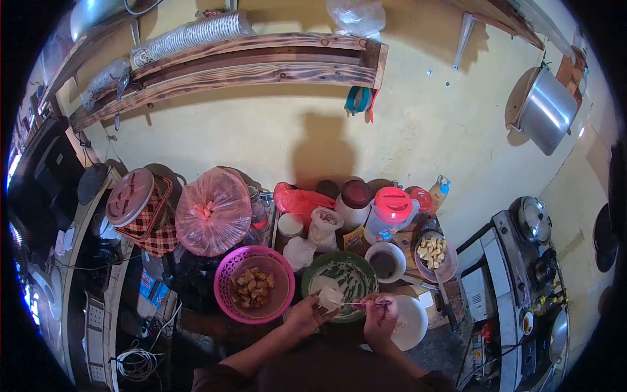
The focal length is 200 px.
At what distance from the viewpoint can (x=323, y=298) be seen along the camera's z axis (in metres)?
0.428

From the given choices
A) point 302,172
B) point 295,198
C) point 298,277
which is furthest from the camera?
point 302,172

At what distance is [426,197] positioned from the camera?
751 millimetres

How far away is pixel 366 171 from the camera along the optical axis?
76.6cm

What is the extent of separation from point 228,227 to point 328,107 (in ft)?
1.603

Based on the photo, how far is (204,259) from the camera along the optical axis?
1.851 feet

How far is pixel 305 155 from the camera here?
27.48 inches

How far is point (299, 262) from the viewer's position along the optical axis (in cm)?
60.4

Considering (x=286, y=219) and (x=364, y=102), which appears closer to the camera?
(x=364, y=102)

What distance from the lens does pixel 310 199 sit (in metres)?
0.669

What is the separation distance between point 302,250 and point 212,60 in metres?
0.631

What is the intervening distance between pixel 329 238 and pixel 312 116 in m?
0.408

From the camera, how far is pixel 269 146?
669mm

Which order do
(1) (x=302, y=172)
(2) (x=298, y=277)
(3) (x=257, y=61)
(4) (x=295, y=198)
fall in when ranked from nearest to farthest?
1. (3) (x=257, y=61)
2. (2) (x=298, y=277)
3. (4) (x=295, y=198)
4. (1) (x=302, y=172)

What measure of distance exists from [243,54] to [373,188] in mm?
690

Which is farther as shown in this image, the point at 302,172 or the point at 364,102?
the point at 302,172

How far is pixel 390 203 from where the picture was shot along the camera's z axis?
60.5 centimetres

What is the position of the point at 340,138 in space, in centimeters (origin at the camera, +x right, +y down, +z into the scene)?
(7.4, -17.2, 64.2)

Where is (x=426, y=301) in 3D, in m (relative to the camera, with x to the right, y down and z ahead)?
(0.408, 0.411, 0.590)

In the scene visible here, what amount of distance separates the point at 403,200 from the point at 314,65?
19.49 inches

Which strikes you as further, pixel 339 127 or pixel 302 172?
pixel 302 172

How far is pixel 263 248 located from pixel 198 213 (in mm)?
251

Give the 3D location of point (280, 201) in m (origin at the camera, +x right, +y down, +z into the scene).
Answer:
(-0.136, 0.038, 0.741)
